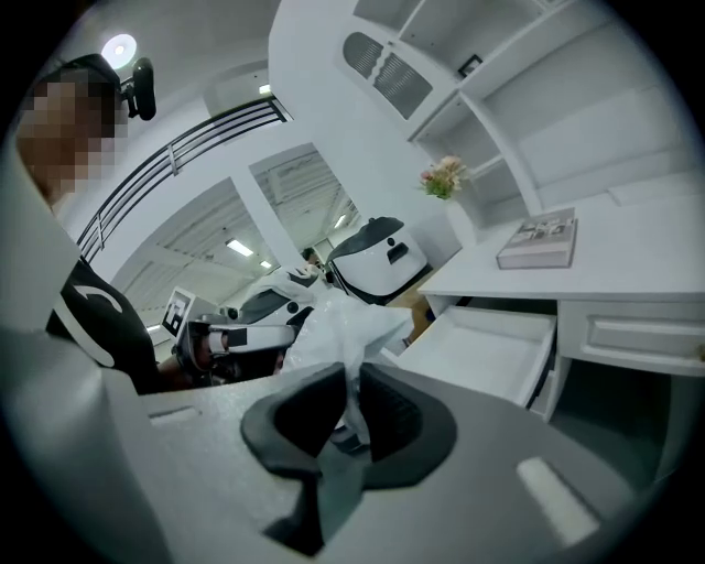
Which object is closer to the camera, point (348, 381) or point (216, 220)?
point (348, 381)

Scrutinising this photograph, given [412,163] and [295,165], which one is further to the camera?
[295,165]

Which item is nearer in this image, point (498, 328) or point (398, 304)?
point (498, 328)

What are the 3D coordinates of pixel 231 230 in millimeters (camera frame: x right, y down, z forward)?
(-2278, -956, 2629)

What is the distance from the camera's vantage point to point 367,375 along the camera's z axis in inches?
3.57

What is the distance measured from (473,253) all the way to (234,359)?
0.709 m

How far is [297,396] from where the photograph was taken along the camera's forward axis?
0.067m

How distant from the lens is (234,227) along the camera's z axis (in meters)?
2.598

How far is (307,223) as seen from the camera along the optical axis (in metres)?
3.845

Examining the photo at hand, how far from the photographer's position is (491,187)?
1.984ft

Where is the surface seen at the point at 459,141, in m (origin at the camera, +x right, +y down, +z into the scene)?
(0.509, -0.674, 0.573)

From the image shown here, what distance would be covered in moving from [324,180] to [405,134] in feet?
9.751

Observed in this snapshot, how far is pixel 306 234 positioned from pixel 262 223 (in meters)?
2.434

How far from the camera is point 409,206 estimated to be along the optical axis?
1.159m

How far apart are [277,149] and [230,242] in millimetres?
1809

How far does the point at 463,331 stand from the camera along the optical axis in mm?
513

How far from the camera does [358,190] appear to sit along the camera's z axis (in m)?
1.543

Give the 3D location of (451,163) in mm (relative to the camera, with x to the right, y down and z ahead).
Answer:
(333, -406, 450)

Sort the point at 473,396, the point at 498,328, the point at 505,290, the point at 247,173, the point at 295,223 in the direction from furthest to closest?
the point at 295,223 > the point at 247,173 > the point at 498,328 > the point at 505,290 > the point at 473,396

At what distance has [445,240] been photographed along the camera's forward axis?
1.052m

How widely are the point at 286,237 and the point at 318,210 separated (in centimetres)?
275.6

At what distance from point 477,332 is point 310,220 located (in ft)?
13.333

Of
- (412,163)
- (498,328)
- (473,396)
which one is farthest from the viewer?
(412,163)
